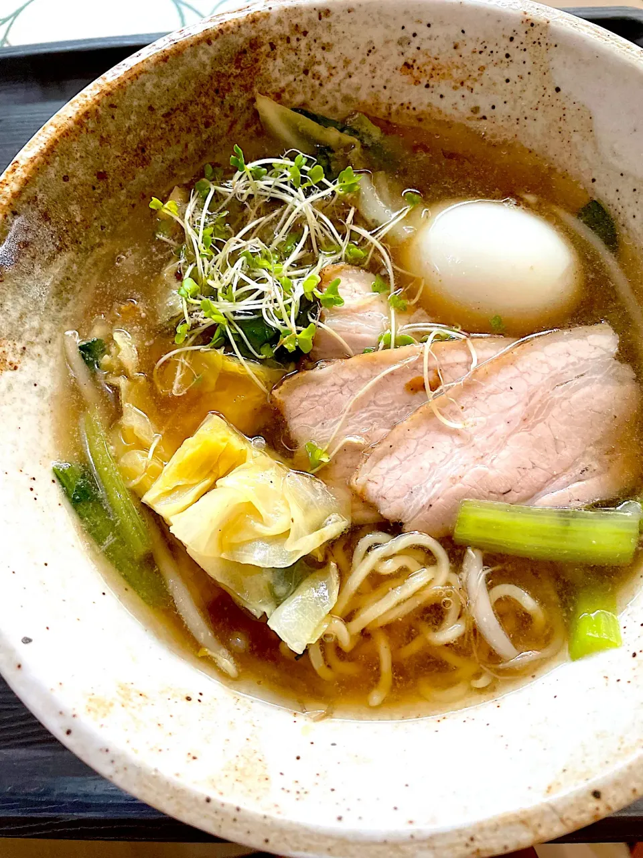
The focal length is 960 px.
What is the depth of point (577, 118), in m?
0.299
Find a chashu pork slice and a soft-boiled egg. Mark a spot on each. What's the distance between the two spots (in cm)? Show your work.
Chashu pork slice: pixel (367, 403), depth ≈ 29.2 cm
Soft-boiled egg: pixel (495, 265), depth ≈ 29.8 cm
Gap in the image plane ≈ 5.9 cm
Depth gap = 29.8 − 29.2 = 0.6 cm
Total distance = √(gap in the image plane² + depth gap²) = √(5.9² + 0.6²) = 5.9 cm
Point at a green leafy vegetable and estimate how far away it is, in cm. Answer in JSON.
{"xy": [115, 488], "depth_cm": 27.5}
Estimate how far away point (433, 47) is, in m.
0.295
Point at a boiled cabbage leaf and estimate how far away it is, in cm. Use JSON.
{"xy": [260, 517], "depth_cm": 26.9}
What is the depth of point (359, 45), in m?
0.296
